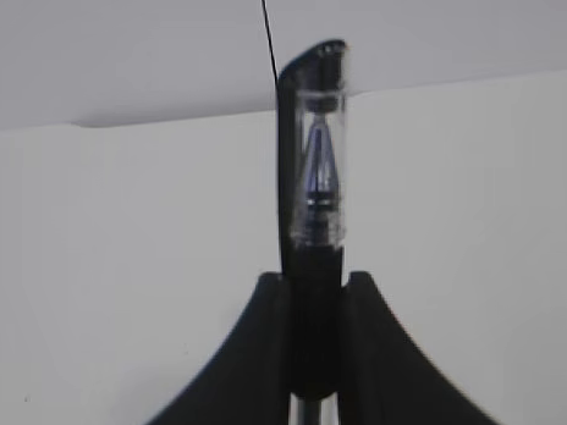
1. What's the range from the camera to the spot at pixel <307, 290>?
The depth is 11.3cm.
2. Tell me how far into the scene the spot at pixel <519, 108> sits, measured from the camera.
Looks like 70.3cm.
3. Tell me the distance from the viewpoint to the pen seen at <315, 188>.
Estimated at 11.0cm.
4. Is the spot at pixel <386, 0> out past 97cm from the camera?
No.
